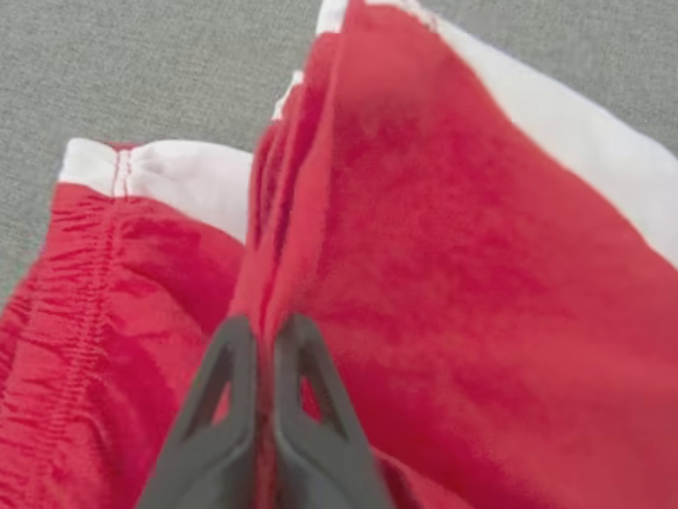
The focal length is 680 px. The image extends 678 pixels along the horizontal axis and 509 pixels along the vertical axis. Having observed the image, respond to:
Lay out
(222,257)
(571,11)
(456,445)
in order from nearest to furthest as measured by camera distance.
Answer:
1. (456,445)
2. (222,257)
3. (571,11)

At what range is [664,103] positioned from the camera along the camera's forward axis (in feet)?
0.747

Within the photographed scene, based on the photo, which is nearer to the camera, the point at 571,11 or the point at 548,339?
the point at 548,339

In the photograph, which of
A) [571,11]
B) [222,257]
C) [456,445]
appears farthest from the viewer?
[571,11]

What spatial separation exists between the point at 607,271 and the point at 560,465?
49 mm

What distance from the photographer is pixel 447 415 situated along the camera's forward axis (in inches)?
5.62

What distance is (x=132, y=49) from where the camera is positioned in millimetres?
245

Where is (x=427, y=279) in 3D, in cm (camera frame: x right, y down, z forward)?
(2.0, 0.6, 15.4)

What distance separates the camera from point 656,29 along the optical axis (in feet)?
0.798

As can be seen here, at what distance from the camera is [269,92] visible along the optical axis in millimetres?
234

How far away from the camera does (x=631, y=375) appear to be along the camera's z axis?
16.1 cm

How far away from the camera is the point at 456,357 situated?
0.489 ft

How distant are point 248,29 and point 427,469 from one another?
0.173 meters

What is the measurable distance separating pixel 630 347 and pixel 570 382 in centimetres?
2.0

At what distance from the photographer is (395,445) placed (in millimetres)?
138

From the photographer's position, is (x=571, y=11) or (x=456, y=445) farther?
(x=571, y=11)

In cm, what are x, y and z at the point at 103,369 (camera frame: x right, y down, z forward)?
(-5.2, 2.5, 14.6)

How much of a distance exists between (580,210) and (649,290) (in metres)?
0.026

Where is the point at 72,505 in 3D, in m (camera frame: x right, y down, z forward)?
(-0.056, 0.053, 0.135)

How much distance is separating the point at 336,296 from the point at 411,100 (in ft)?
0.163

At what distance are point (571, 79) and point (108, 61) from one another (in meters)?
0.158

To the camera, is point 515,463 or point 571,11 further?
point 571,11

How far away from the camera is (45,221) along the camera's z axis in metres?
0.216
